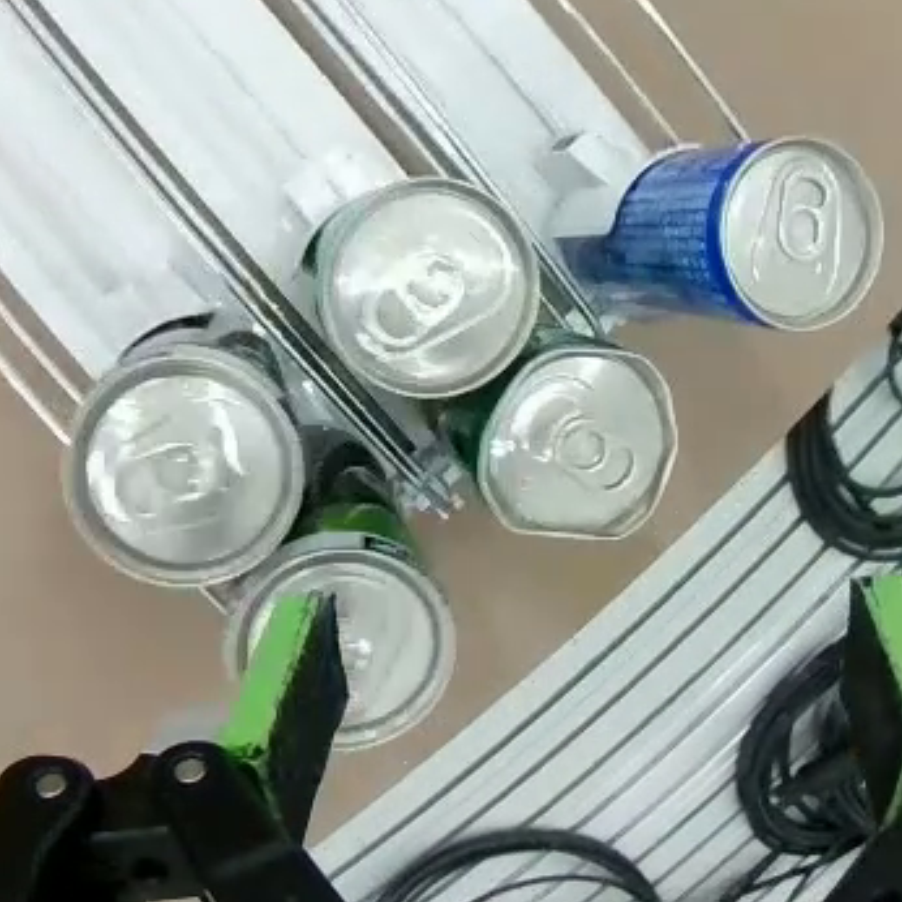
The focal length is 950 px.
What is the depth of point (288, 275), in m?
0.337
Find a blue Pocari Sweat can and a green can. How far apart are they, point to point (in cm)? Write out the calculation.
Blue Pocari Sweat can: pixel (757, 228), depth ≈ 23.1 cm
Green can: pixel (567, 441), depth ≈ 22.3 cm
Difference in the image plane ≈ 7.2 cm
Depth difference = 23.1 - 22.3 = 0.8 cm
Straight-line distance = √(difference in the image plane² + depth difference²) = √(7.2² + 0.8²) = 7.2 cm
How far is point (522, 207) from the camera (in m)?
0.352
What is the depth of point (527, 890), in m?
0.545
